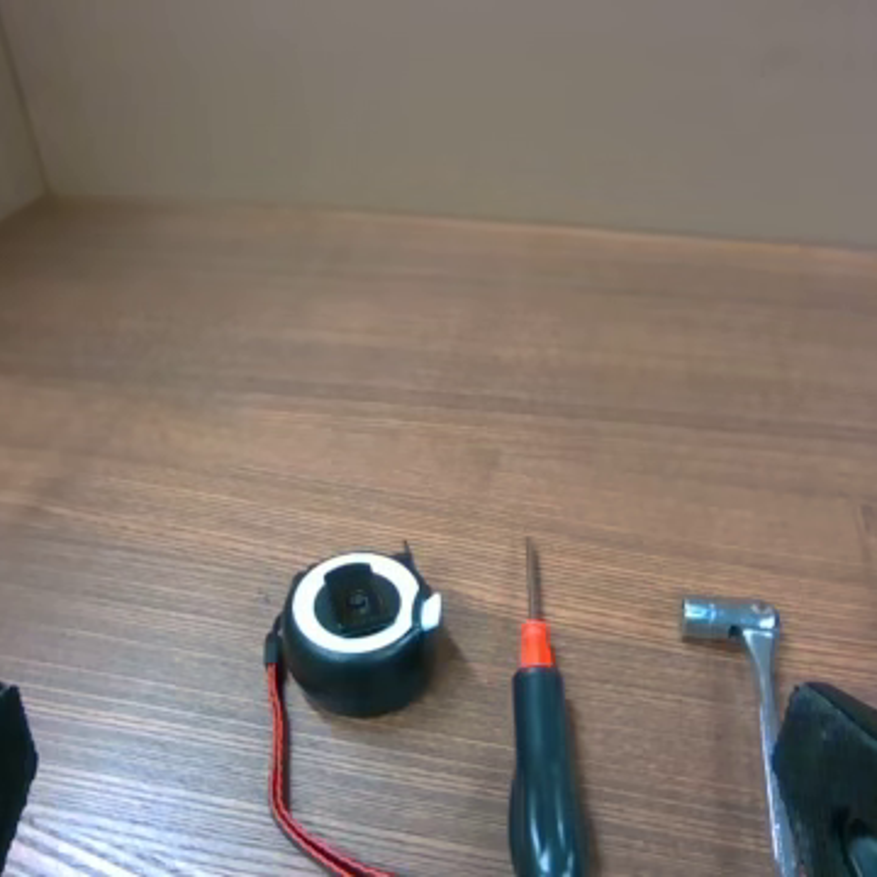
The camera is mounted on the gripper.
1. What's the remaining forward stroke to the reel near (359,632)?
Around 139 millimetres.
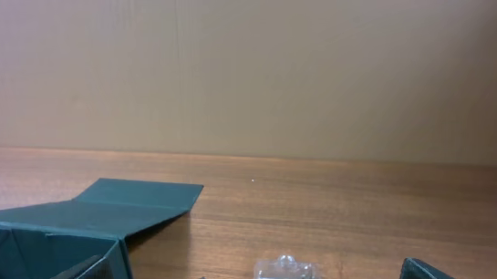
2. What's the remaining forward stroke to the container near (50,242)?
Around 156 millimetres.
